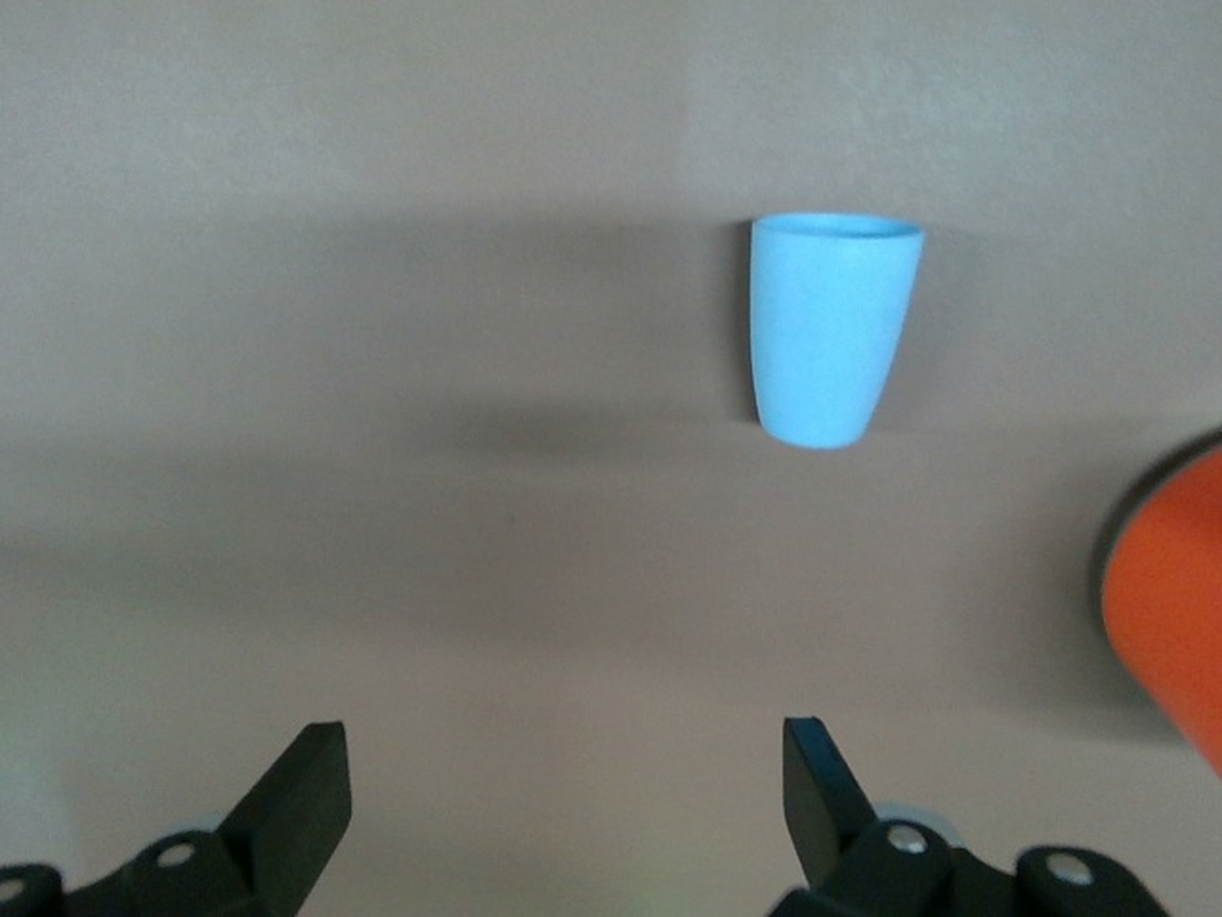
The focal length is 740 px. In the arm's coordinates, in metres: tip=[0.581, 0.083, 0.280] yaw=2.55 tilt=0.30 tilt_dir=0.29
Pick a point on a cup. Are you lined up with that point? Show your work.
Cup: pixel (833, 276)
Where the gripper would land: (685, 402)
Gap right in the picture ≈ 0.069 m
Gap up in the picture ≈ 0.079 m
Picture right, in the arm's axes = (cos(yaw), sin(yaw)) = (cos(2.55), sin(2.55)) = (-0.830, 0.558)
Picture up, in the arm's axes = (-sin(yaw), cos(yaw)) = (-0.558, -0.830)
Move = gap right · picture right + gap up · picture up = 0.069 · (-0.830, 0.558) + 0.079 · (-0.558, -0.830) = (-0.101, -0.027) m
Target = tip + move = (0.581, 0.083) + (-0.101, -0.027) = (0.480, 0.056) m
Distance to move = √((-0.101)² + (-0.027)²) = 0.105 m
Lined up (within 0.02 m)? 0.105 ≥ 0.02, so no
